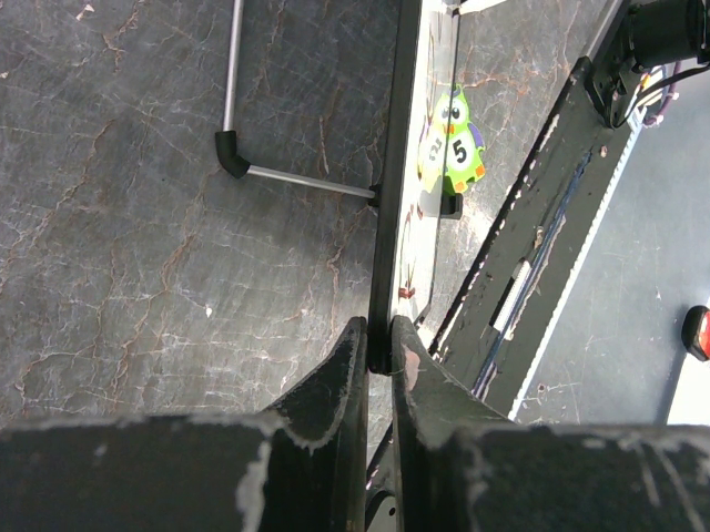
camera-to-spot at (217,54) distance: 26 cm
depth at the spot at (680,253): 61 cm
the spot at (389,403) depth estimate: 8 cm
the spot at (48,318) camera distance: 22 cm
